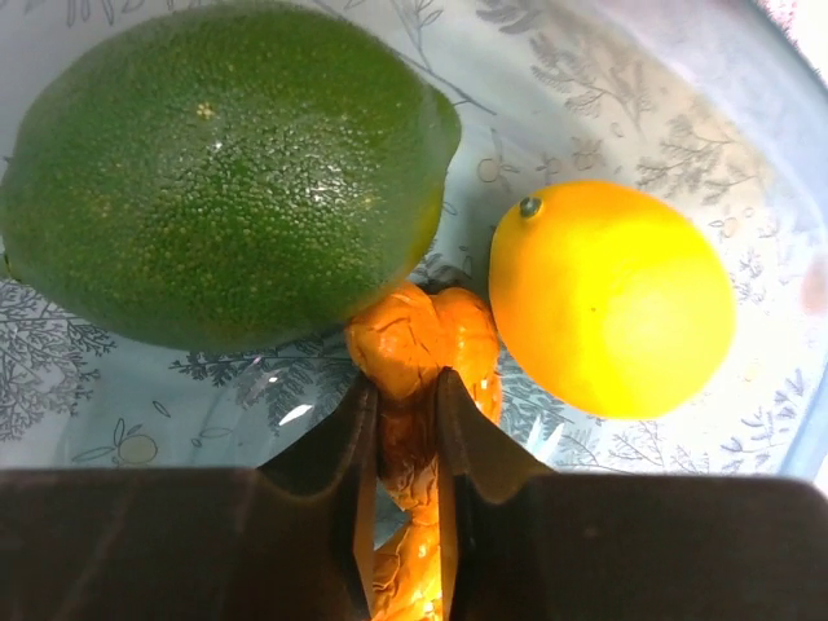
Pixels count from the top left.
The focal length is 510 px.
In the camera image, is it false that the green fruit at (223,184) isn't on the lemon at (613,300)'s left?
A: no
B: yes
B
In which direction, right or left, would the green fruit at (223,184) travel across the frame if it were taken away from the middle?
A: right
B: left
B
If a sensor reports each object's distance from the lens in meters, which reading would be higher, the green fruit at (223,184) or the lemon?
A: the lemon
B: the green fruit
A
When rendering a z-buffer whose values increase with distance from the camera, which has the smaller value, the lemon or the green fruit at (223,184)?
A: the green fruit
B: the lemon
A
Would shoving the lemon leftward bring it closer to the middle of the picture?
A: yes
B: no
A
